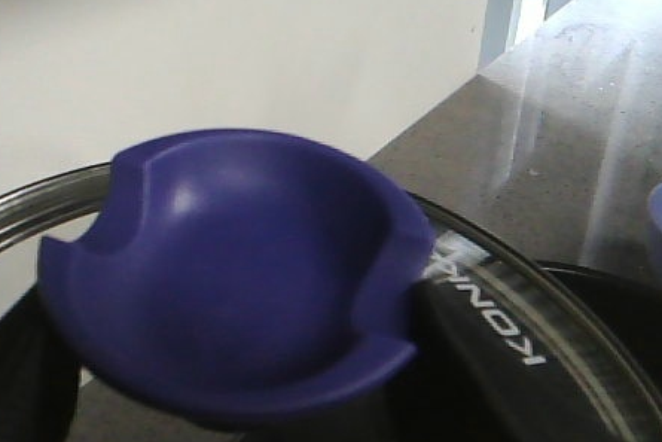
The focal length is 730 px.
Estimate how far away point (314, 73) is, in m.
0.572
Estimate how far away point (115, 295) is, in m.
0.109
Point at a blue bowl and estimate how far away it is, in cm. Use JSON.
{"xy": [237, 280], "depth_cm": 12.0}
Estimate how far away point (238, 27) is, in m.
0.479
